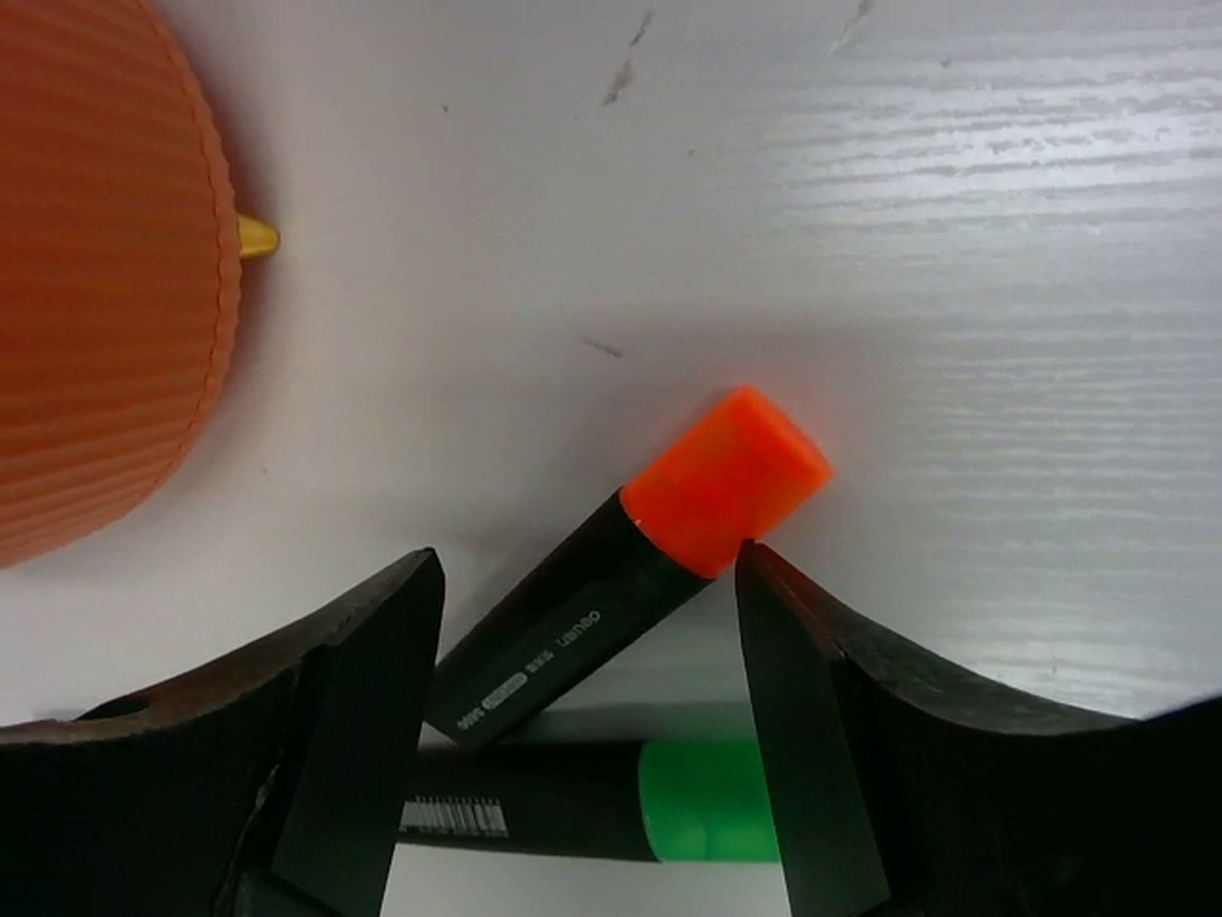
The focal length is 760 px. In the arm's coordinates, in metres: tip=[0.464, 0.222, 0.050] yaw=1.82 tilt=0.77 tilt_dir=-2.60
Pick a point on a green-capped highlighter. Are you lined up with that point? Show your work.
Green-capped highlighter: pixel (613, 801)
Spot straight below the gripper: (589, 560)
Gap right in the image ≈ 0.002 m
Gap up in the image ≈ -0.055 m
Image right, in the arm's axes = (cos(yaw), sin(yaw)) = (cos(1.82), sin(1.82)) = (-0.247, 0.969)
Image up, in the arm's axes = (-sin(yaw), cos(yaw)) = (-0.969, -0.247)
Move = gap right × image right + gap up × image up = 0.002 × (-0.247, 0.969) + (-0.055) × (-0.969, -0.247) = (0.053, 0.016) m
Goal = tip + move = (0.464, 0.222) + (0.053, 0.016) = (0.517, 0.238) m
Distance to move = √(0.053² + 0.016²) = 0.055 m
Lined up (within 0.02 m)? 0.055 ≥ 0.02, so no
